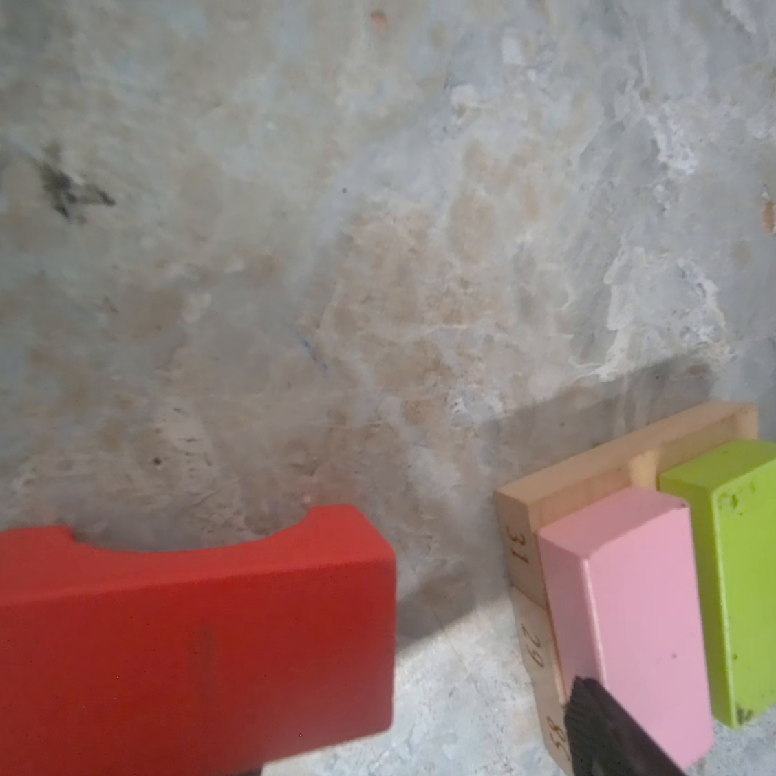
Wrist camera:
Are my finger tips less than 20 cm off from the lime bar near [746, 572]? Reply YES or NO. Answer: YES
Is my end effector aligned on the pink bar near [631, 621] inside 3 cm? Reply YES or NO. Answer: NO
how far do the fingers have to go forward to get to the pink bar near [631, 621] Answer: about 0.8 cm
